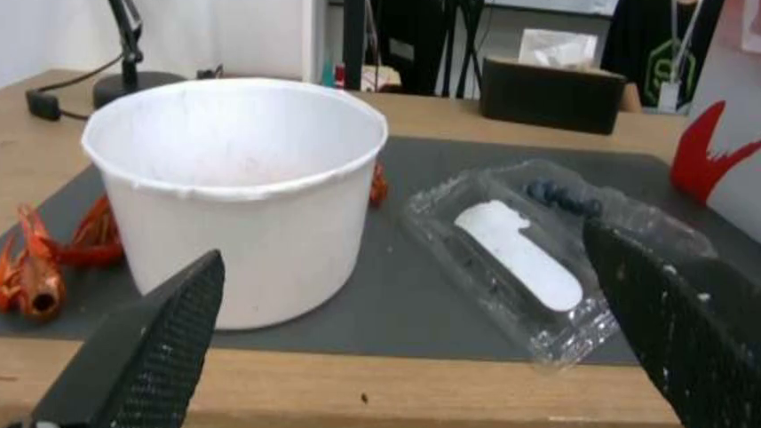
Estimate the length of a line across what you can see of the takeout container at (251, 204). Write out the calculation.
True span: about 17.0 cm
Edges: (111, 204), (367, 204)
Span in the image = 367 - 111 = 256 px
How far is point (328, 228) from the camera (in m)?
0.293
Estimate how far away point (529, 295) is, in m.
0.329
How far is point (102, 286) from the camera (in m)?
0.329
